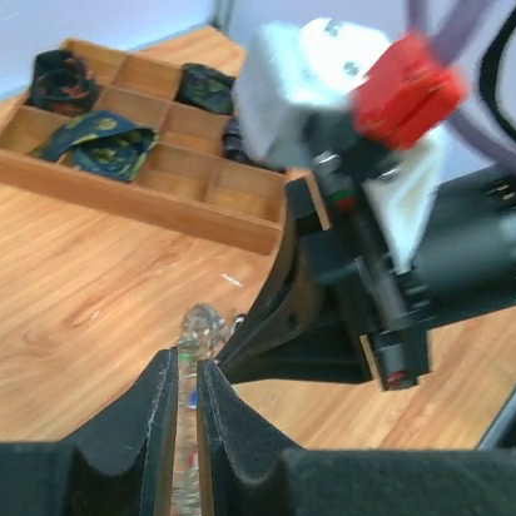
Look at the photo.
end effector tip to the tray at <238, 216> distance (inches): 16.2
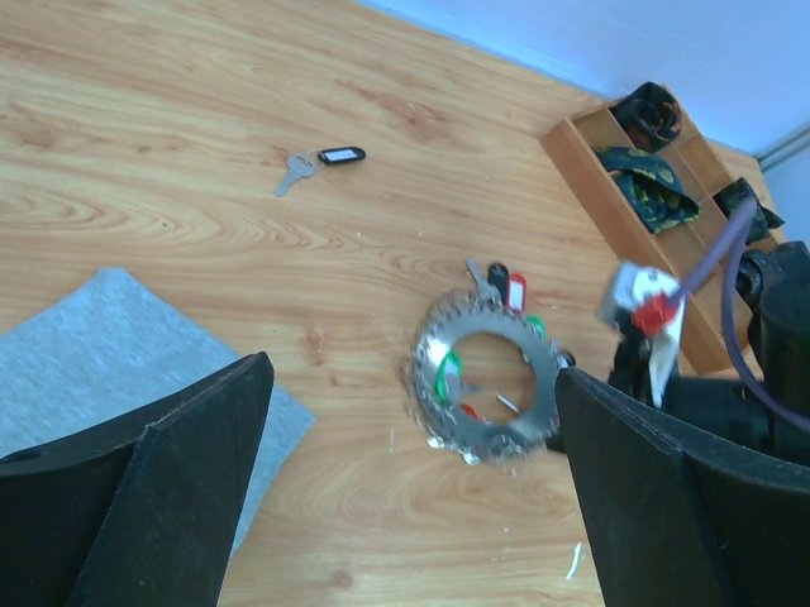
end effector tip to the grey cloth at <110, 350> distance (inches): 10.0
